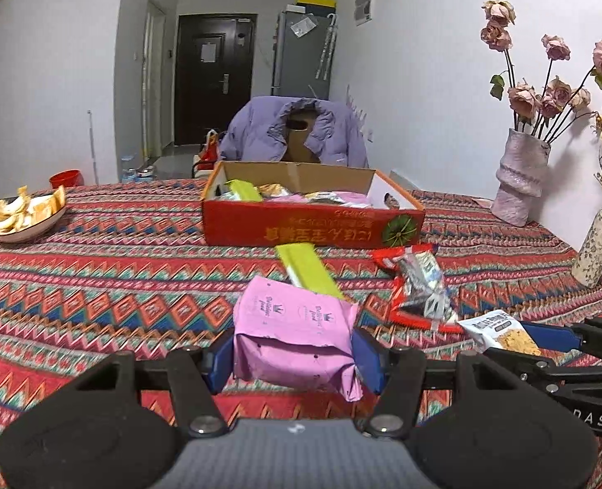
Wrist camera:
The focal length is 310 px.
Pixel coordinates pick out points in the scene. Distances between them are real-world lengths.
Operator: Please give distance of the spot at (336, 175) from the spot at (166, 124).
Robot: Approx. 4.26 meters.
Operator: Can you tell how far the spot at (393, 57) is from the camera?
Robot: Approx. 1.51 meters.
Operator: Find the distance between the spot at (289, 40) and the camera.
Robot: Approx. 2.51 meters.
